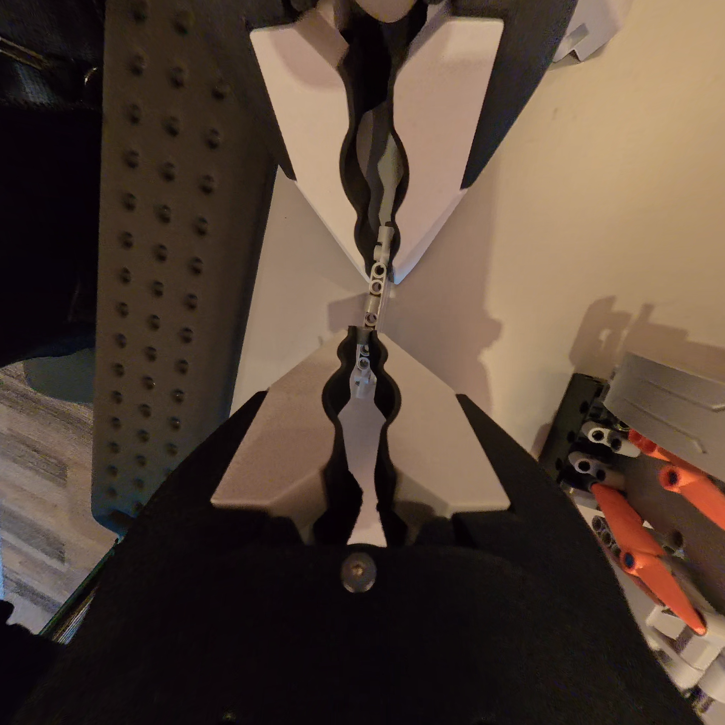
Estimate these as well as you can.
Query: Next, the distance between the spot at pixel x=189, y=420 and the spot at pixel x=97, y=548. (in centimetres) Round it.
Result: Looks like 188 centimetres.
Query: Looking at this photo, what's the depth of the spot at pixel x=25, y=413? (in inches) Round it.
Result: I'd say 52 inches.
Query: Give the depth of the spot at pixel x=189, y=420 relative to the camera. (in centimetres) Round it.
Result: Its depth is about 21 centimetres.
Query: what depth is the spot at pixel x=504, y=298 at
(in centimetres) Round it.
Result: 16 centimetres or so.
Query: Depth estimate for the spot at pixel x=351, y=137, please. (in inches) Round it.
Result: That's 4 inches.
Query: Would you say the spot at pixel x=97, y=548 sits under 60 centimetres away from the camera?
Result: no
